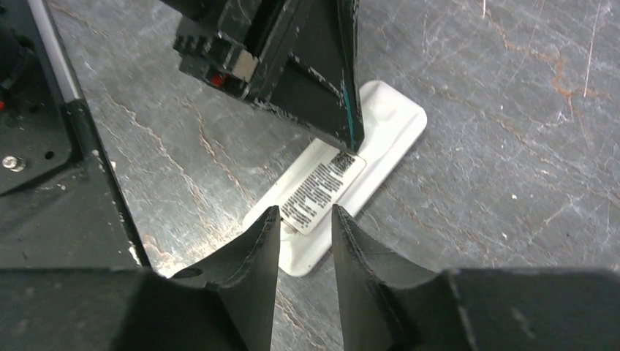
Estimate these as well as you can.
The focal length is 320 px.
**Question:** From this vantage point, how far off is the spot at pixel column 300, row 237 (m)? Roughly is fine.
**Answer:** About 0.18 m.

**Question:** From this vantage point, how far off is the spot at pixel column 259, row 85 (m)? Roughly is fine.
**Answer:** About 0.12 m.

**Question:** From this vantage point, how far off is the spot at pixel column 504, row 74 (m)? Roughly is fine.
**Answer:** About 0.22 m.

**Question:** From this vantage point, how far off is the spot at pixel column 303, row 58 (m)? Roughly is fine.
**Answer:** About 0.14 m.

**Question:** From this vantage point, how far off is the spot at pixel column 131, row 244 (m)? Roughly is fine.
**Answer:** About 0.20 m.

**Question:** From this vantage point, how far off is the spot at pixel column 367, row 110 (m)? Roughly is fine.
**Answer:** About 0.20 m.

